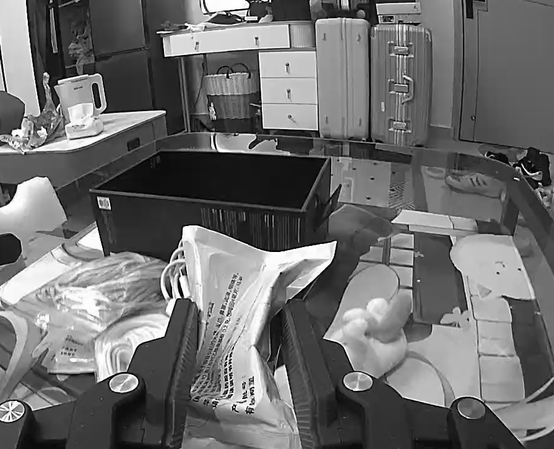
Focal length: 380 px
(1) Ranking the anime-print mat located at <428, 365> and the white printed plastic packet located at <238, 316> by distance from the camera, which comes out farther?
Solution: The anime-print mat.
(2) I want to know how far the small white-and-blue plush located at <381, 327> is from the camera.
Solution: 7.9 in.
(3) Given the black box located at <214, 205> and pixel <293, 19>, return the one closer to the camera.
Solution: The black box located at <214, 205>.
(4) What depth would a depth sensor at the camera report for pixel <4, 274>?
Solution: 11.6 in.
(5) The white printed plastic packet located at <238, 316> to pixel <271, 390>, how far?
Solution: 1.0 in.
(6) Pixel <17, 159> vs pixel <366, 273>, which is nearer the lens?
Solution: Pixel <366, 273>.
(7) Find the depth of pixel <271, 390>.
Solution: 3.9 in.
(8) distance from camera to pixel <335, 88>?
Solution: 79.3 in.
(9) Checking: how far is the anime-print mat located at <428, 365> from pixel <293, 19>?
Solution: 85.0 in.
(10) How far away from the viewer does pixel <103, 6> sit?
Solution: 82.9 in.
